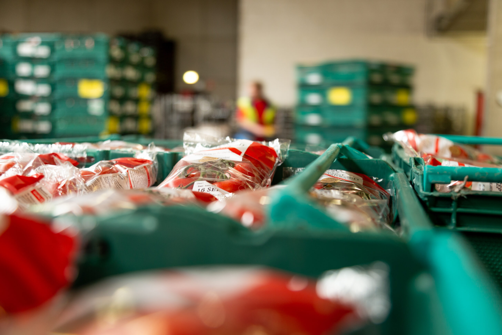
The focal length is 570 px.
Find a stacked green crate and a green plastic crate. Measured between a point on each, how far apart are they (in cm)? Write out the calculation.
Stacked green crate: pixel (352, 101), depth ≈ 316.0 cm
Green plastic crate: pixel (354, 74), depth ≈ 312.8 cm
Difference in the image plane ≈ 14.9 cm
Depth difference = 316.0 - 312.8 = 3.2 cm
Distance = √(difference in the image plane² + depth difference²) = √(14.9² + 3.2²) = 15.2 cm
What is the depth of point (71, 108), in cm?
321.4
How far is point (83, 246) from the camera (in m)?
0.929
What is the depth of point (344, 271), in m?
0.911
